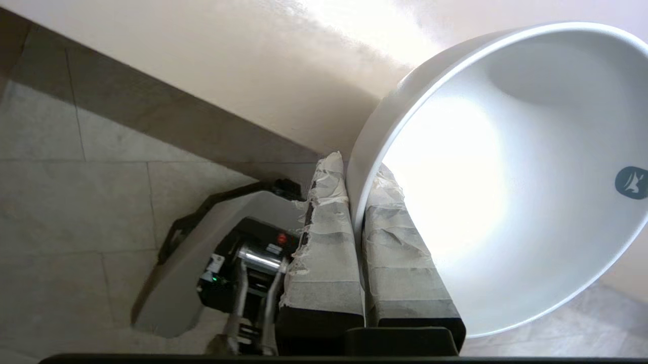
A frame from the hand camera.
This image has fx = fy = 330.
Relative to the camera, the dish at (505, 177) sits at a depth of 0.138 meters.
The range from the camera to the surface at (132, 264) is 1.164 meters.
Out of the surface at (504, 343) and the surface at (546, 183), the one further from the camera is the surface at (504, 343).
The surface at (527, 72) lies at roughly 0.109 meters from the camera.
